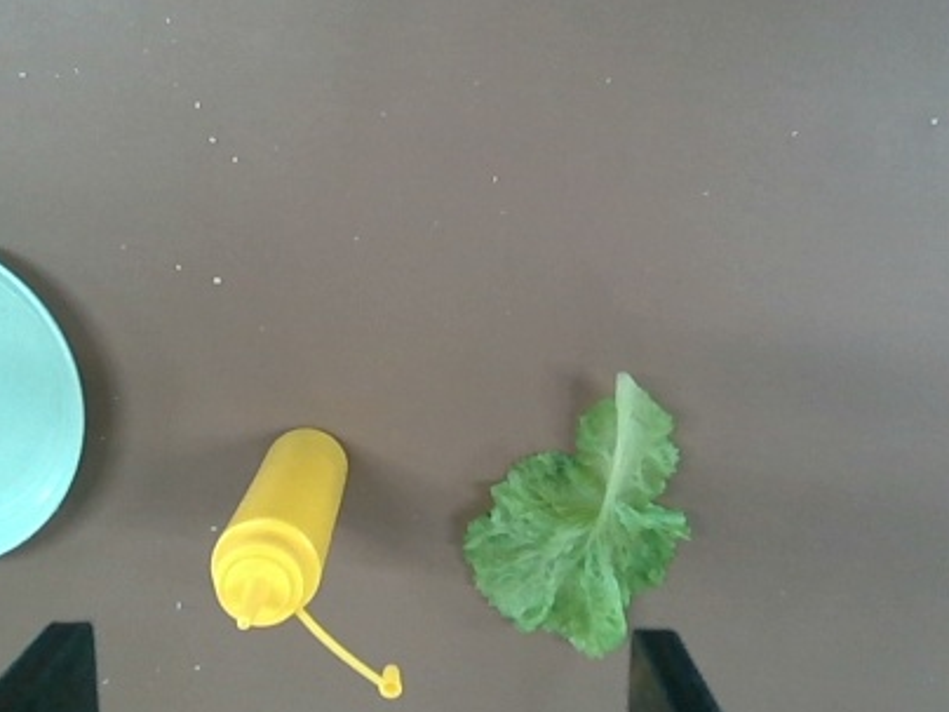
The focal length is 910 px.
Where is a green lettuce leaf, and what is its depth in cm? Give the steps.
Location: (579, 532)
Edges: (505, 616), (675, 446)
Size in the image = sqrt((675 - 505)**2 + (616 - 446)**2) = 240 px
True size ~ 13.8 cm
Depth = focal length * true size / size in the image = 910 * 13.8 / 240 = 52.3 cm
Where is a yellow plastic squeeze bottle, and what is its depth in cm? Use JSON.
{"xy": [276, 539], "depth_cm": 38.3}
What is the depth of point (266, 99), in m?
0.48
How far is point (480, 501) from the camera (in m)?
0.52
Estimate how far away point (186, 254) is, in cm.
50.2
